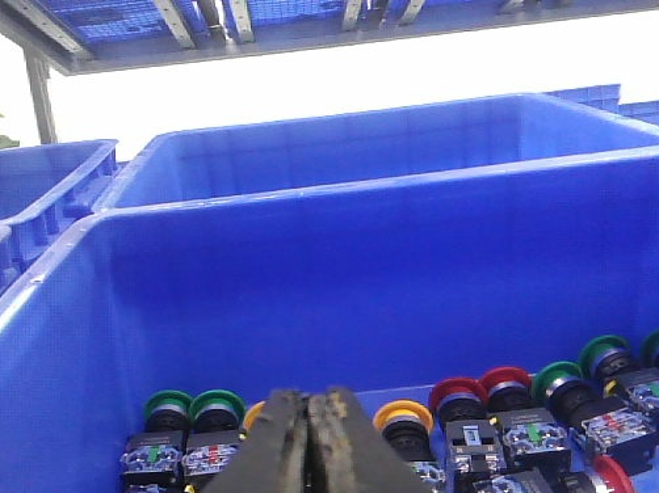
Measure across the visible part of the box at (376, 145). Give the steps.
True span ≈ 42.3 cm
Edge pixels: (123, 171), (628, 120)
Apparent span = √((628 - 123)² + (171 - 120)²) = 508 px
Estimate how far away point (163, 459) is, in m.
0.387
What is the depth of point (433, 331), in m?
0.459
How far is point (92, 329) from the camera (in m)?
0.381
